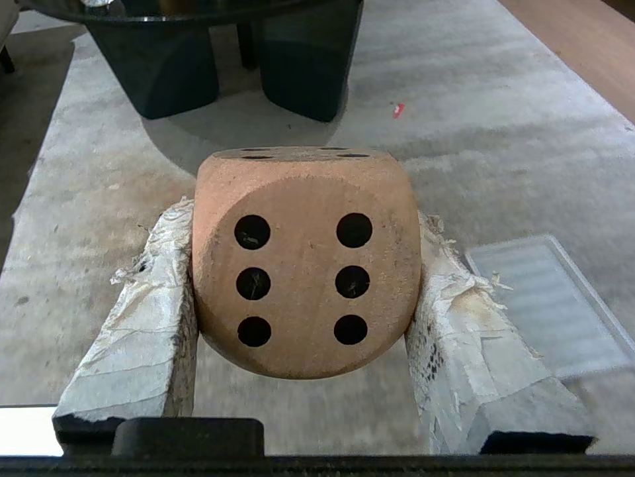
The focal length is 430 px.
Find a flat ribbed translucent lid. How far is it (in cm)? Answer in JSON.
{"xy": [554, 305], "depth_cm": 75.6}
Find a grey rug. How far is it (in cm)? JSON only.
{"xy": [498, 153], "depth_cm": 100.9}
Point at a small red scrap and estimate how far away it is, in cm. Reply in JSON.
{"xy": [398, 109], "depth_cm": 114.6}
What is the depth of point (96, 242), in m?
0.96
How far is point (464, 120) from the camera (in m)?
1.09
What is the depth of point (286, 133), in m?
1.13
